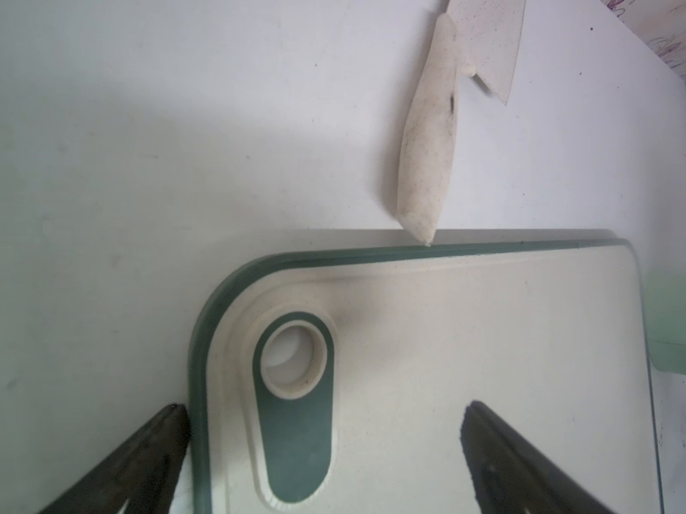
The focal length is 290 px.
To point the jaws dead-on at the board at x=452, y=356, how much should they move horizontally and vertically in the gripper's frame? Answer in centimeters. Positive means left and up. (-6.3, -2.0)
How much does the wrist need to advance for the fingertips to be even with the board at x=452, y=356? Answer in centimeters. 4.4
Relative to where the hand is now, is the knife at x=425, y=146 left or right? right
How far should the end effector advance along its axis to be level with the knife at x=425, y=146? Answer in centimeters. 8.0
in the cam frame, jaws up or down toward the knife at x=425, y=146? up
